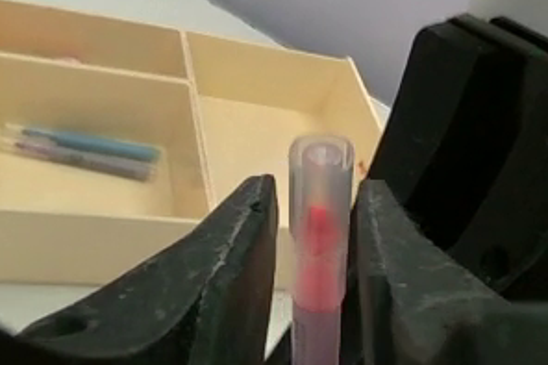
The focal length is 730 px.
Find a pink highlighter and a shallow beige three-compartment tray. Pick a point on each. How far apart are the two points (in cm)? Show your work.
Pink highlighter: at (321, 160), depth ≈ 13.9 cm
Shallow beige three-compartment tray: at (221, 104), depth ≈ 68.8 cm
Difference across the image ≈ 11.1 cm
Depth difference = 68.8 - 13.9 = 54.9 cm
Distance = √(difference across the image² + depth difference²) = √(11.1² + 54.9²) = 56.0 cm
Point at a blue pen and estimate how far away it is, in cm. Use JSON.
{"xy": [73, 141], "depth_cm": 56.6}
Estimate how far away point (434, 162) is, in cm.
18.8
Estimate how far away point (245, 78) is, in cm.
68.4
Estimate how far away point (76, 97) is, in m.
0.559
